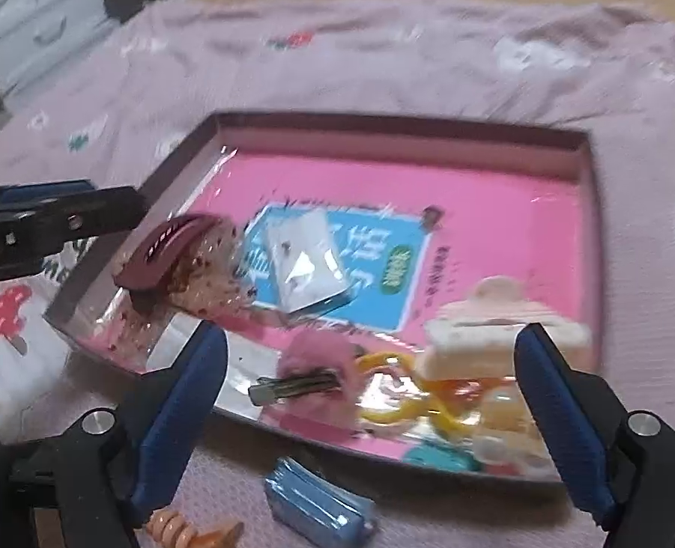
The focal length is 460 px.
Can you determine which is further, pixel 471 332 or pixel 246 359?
pixel 246 359

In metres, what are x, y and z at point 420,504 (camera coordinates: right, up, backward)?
(0.034, -0.103, -0.183)

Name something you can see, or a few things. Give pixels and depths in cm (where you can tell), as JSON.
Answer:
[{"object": "blue clip", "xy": [318, 505], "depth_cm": 16.6}, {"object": "orange spiral tie", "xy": [195, 536]}, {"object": "tray", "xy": [591, 207], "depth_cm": 23.9}]

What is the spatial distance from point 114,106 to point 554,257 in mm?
502

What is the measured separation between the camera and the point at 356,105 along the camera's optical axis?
375 mm

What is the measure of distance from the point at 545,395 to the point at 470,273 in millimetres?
163

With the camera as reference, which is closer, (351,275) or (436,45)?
(351,275)

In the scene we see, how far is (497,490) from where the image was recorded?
17.7 centimetres

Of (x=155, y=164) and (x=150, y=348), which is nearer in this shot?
(x=150, y=348)

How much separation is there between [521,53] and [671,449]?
0.426 meters

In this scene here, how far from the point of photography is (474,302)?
20.3 cm

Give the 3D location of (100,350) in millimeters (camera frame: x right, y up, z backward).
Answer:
(-129, -45, -226)

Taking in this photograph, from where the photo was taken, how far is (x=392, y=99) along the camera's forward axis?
0.371 metres

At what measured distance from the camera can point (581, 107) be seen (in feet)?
1.055

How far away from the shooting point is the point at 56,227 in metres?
0.145

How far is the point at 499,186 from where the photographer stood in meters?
0.296

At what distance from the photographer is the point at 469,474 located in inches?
6.11

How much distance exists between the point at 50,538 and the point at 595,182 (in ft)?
1.207
